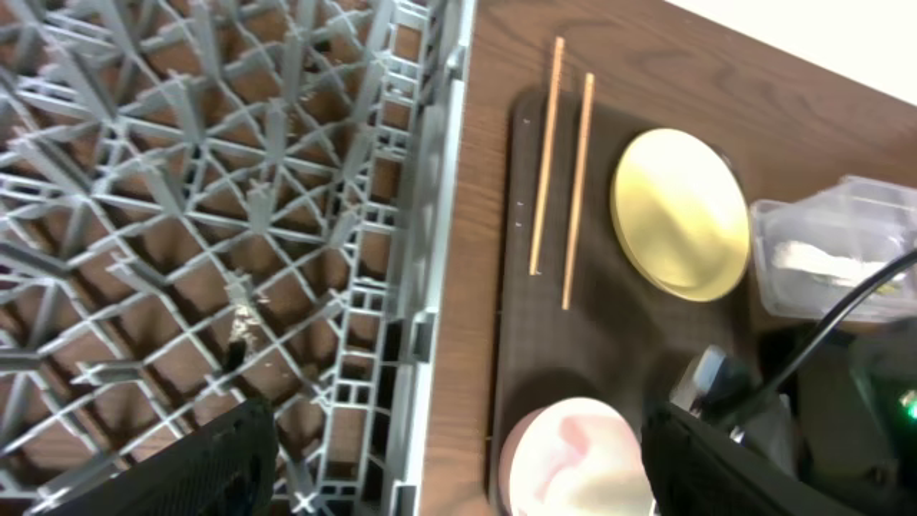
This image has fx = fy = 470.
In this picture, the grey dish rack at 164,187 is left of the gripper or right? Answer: Left.
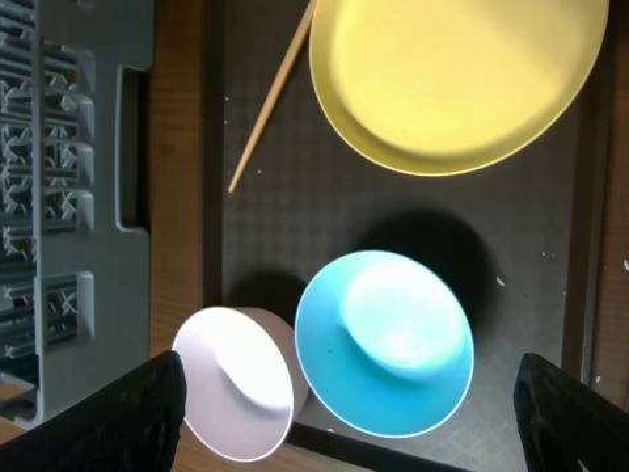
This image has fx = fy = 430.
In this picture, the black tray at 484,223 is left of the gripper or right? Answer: Right.
